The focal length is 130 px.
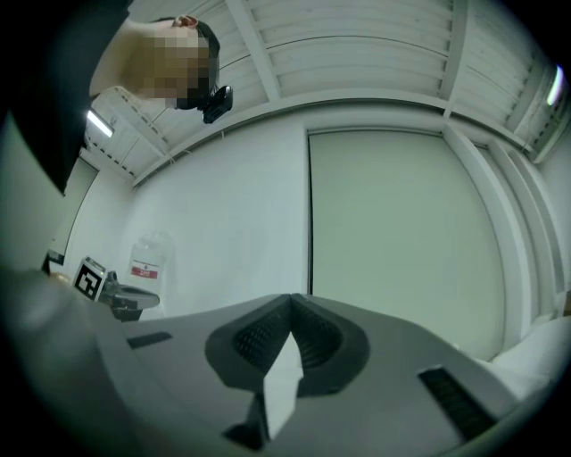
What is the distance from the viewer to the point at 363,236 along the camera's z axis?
2.285 feet

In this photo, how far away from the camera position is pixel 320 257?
0.71 meters

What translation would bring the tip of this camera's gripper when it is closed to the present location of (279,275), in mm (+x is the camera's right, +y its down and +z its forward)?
(-32, 162, 469)

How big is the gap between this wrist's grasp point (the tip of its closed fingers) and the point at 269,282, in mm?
511

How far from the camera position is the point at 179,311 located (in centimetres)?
62.1

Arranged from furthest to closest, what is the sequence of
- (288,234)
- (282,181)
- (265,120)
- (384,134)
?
(265,120) > (384,134) > (282,181) > (288,234)

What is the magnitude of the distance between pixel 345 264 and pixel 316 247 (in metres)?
0.18

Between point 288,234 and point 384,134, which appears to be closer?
point 288,234

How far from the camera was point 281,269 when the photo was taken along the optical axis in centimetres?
58.5

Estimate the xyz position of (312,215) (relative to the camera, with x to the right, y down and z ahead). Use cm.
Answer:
(14.9, -7.1, 82.2)

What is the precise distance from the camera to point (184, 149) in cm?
146.8

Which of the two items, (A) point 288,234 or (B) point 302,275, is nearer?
(B) point 302,275

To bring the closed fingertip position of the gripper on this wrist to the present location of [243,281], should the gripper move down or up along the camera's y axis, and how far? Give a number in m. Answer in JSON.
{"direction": "down", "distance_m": 0.210}

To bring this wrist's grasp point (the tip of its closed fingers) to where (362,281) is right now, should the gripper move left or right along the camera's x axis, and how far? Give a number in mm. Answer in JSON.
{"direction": "right", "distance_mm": 383}

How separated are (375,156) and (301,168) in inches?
25.46

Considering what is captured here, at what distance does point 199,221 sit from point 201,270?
363 mm

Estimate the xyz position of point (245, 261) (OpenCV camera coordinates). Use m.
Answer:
(-0.214, 0.171, 0.644)

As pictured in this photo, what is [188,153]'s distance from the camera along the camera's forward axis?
1561 mm

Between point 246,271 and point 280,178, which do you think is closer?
point 246,271

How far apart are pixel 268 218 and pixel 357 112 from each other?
1.30 meters

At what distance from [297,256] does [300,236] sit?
98 mm

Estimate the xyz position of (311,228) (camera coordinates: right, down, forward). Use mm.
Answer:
(136, 12, 777)

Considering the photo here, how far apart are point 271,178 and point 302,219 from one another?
366 millimetres

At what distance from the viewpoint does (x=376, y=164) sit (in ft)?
2.83

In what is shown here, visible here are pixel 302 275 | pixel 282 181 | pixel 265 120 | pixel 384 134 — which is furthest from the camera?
pixel 265 120

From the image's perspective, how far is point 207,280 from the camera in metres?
0.66

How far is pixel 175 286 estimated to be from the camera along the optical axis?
701 millimetres
